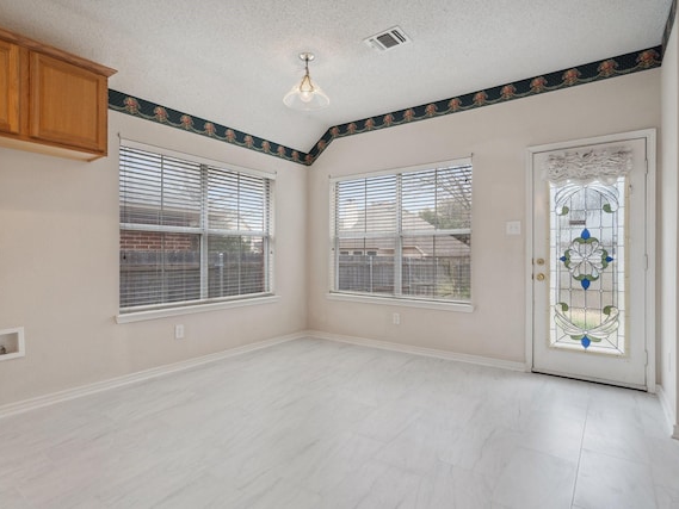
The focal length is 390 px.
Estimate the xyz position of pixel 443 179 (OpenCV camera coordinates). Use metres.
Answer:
(1.15, -0.84, 4.31)

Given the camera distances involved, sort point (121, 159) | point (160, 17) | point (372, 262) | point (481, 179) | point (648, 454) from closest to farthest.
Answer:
point (648, 454)
point (160, 17)
point (121, 159)
point (481, 179)
point (372, 262)

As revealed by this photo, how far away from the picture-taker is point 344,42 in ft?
10.1

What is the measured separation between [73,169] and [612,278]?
461 centimetres

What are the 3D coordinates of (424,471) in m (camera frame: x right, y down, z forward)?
(0.45, 1.15, 2.06)

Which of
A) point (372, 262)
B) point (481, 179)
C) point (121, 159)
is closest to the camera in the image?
point (121, 159)

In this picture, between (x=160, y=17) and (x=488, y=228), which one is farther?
(x=488, y=228)

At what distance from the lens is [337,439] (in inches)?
94.9

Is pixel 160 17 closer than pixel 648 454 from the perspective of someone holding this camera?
No

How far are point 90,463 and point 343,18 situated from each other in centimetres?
322

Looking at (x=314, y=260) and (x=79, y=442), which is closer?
(x=79, y=442)

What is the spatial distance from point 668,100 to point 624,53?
711mm

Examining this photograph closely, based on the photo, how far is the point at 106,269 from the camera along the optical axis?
3.32 meters

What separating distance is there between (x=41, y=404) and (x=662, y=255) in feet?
16.2

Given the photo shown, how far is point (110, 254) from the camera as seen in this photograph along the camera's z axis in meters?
3.34

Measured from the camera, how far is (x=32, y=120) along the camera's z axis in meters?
2.60

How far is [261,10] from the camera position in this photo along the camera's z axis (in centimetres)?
267

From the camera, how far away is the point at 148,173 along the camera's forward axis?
3650 mm

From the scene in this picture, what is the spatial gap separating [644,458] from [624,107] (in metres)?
2.76

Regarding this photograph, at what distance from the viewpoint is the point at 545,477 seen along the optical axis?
2.01 metres

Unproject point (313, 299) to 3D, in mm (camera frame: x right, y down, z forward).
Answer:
(-361, 625, 5339)

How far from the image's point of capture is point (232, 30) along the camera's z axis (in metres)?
2.92

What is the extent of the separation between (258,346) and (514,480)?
3.23 m
